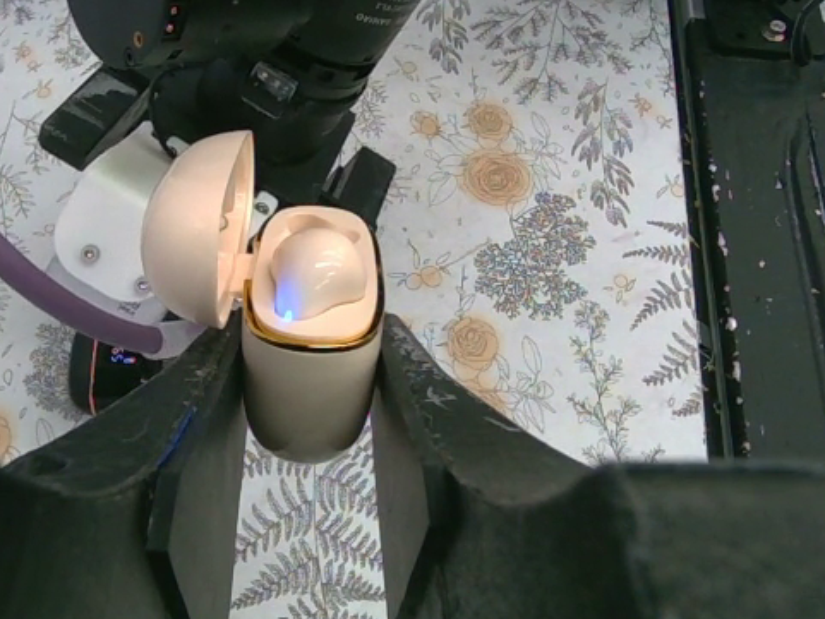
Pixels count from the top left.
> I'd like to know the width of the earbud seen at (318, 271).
1.4 centimeters
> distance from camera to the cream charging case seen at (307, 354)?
10.7 centimeters
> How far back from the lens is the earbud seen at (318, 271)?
11.2 centimeters
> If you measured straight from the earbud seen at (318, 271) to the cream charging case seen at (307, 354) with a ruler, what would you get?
1.3 centimeters
